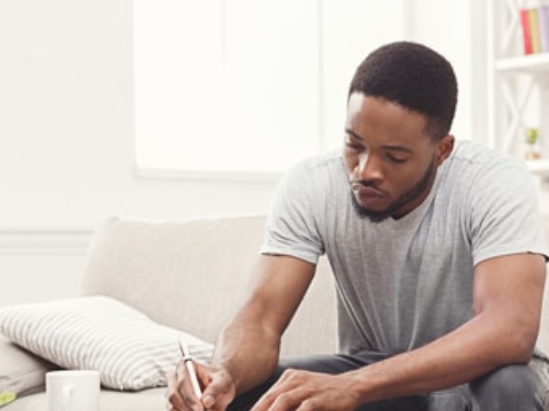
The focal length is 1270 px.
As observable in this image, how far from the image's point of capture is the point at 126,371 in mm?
2626

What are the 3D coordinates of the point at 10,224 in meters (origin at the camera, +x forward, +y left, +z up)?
(4.16, 0.85, -0.06)

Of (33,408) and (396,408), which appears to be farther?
(33,408)

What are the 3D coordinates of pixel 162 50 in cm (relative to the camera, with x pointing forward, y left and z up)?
(464, 40, 56)

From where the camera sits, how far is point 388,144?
205cm

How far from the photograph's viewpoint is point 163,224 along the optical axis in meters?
3.19

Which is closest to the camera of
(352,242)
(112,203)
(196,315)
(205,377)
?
(205,377)

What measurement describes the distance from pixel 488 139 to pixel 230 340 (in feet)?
10.2

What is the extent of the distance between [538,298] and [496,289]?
0.07 metres

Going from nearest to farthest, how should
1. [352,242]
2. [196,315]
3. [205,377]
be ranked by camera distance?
1. [205,377]
2. [352,242]
3. [196,315]

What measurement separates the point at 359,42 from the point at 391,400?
3.13 meters

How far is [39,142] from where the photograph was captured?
423 centimetres

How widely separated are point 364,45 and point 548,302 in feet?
8.83

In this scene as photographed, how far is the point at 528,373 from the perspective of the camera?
6.51 feet

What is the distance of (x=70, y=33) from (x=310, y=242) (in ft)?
7.37

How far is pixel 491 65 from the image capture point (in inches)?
194

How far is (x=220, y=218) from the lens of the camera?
3.14m

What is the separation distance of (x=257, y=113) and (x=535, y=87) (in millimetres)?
1108

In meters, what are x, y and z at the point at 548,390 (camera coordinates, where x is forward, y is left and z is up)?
(2.11, -0.46, -0.31)

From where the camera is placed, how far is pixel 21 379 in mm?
2739

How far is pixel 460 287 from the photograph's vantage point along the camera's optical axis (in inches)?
86.5

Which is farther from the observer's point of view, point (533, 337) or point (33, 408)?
point (33, 408)

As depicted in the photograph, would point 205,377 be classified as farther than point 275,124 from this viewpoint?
No
